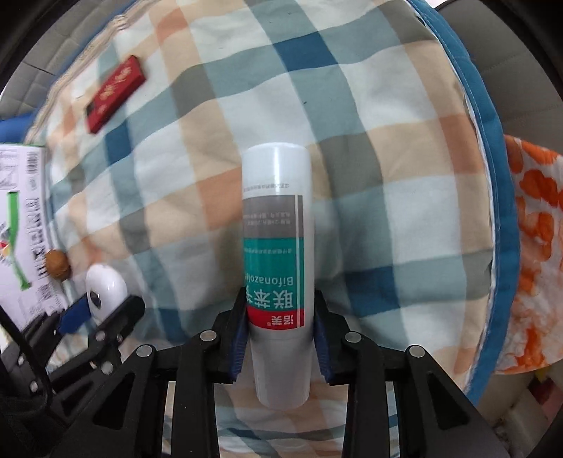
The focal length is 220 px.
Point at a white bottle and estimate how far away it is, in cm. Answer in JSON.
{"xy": [277, 246], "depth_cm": 8.6}
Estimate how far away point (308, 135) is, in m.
0.11
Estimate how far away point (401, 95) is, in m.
0.08
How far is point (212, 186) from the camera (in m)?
0.12
